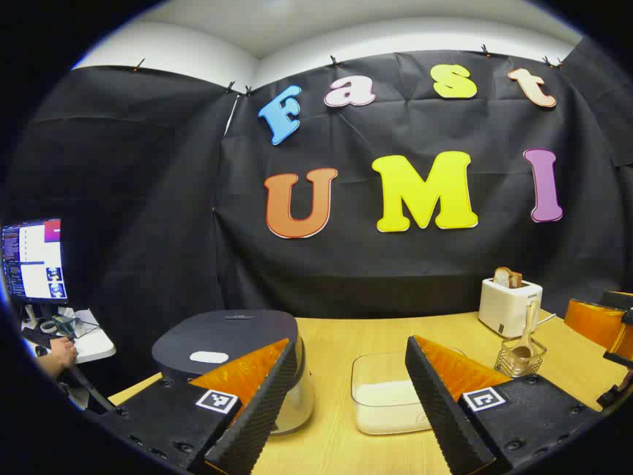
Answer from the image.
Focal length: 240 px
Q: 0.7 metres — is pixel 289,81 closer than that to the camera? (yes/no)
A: No.
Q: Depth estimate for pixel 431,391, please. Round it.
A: I'd estimate 0.08 metres.
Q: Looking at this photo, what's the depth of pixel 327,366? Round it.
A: The depth is 0.47 metres.
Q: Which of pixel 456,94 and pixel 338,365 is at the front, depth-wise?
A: pixel 338,365
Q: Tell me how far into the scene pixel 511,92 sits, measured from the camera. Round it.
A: It's 0.48 metres away.
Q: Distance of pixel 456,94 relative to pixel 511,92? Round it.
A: 0.24 metres or so.
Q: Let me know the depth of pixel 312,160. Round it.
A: Somewhere near 0.90 metres.
